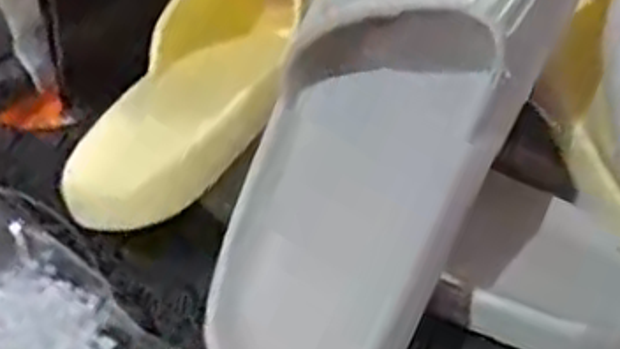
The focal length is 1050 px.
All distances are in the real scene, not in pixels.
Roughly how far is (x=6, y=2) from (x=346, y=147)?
0.21 meters

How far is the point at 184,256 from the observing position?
1.644 ft

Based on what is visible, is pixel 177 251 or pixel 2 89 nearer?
pixel 177 251

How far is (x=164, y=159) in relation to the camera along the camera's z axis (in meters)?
0.51

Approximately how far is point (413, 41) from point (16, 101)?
8.75 inches

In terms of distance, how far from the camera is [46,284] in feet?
1.43

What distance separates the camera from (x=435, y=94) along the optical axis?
47.5 centimetres

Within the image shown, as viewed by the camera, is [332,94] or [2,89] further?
[2,89]

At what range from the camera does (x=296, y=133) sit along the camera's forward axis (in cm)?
46.4

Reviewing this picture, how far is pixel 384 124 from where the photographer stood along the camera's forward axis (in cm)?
47.3

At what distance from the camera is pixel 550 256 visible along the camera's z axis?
517 millimetres

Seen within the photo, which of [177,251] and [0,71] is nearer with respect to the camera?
[177,251]

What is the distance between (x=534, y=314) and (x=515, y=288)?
0.241 ft

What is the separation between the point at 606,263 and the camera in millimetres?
472

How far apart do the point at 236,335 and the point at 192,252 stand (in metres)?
0.08

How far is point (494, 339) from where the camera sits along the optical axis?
0.47m

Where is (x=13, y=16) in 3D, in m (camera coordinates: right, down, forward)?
(-0.158, -0.084, 0.559)

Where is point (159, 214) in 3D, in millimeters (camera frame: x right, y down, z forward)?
(-71, 18, 499)

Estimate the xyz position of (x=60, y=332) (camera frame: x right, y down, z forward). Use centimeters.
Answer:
(-10.0, 6.3, 42.9)

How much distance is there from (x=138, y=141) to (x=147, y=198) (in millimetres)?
33

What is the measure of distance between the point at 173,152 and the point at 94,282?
97mm
